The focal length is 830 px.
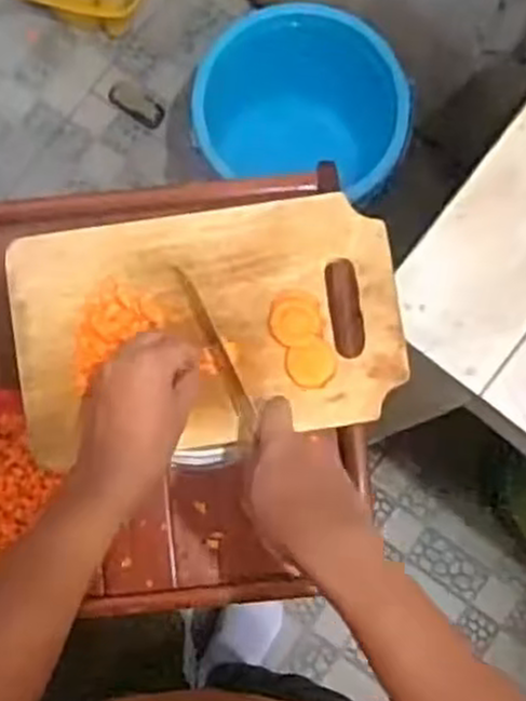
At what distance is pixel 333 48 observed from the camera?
1.24 m

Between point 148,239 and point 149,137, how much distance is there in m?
0.92

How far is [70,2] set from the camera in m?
1.51

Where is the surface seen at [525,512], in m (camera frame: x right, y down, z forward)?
(0.460, 0.287, 1.451)

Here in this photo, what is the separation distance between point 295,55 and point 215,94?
0.413 feet

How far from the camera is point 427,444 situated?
1.45 metres

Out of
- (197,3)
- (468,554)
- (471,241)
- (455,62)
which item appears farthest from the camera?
(197,3)

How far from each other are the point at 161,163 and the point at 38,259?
911 millimetres

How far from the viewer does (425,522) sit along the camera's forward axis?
4.718 ft

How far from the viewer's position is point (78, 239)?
644 millimetres

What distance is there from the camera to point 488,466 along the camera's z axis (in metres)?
1.46

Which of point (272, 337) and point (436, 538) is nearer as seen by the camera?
point (272, 337)

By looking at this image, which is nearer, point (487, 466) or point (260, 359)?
point (260, 359)

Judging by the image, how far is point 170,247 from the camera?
2.131 feet

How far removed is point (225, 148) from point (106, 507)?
2.878ft

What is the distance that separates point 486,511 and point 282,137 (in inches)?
28.17

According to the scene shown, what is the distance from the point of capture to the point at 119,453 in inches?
20.98

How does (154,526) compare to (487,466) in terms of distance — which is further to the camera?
(487,466)

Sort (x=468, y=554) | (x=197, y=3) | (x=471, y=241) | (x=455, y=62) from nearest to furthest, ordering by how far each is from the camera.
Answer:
(x=471, y=241) < (x=455, y=62) < (x=468, y=554) < (x=197, y=3)

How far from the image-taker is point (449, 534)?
143.8 centimetres

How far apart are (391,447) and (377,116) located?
1.773 ft

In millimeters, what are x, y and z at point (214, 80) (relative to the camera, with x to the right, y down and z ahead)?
(-71, -385, 1254)

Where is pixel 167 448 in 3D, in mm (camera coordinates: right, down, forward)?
(-65, 67, 559)
